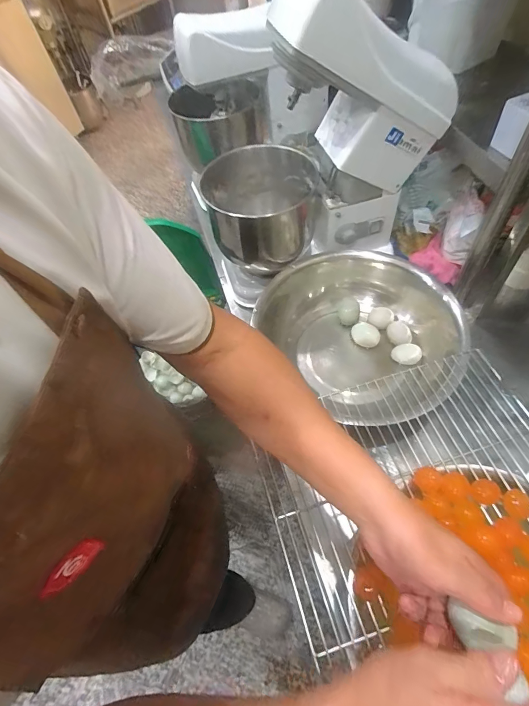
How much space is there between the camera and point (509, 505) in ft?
1.491

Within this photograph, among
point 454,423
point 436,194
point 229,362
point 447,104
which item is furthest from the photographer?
point 436,194

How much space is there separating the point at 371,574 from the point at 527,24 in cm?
102.9

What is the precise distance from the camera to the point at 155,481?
13.47 inches

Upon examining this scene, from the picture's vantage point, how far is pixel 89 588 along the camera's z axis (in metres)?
0.281

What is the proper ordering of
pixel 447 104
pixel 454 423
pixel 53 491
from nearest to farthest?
pixel 53 491 → pixel 454 423 → pixel 447 104

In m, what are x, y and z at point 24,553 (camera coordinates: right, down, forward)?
(-0.138, 0.116, 0.221)

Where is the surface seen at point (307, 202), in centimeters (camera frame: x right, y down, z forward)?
(8.6, -29.3, 73.1)

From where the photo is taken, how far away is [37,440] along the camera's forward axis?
0.206 m

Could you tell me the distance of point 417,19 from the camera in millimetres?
733

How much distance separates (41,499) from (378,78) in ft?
2.173

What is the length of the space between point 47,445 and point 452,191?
2.944 feet

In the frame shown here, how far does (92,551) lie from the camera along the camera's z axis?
0.878 ft

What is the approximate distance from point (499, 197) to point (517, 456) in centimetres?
43.1

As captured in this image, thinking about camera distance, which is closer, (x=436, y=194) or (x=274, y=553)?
(x=436, y=194)

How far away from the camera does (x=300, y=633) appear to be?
112.5 centimetres

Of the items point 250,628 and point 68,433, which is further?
point 250,628

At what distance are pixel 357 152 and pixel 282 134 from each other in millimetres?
371

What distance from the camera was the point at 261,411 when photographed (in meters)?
0.373

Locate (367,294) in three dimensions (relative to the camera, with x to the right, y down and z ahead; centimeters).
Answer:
(21.6, -12.0, 77.1)

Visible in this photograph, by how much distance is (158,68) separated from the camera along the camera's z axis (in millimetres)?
1391

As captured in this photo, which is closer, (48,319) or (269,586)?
(48,319)

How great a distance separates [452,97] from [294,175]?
0.301m
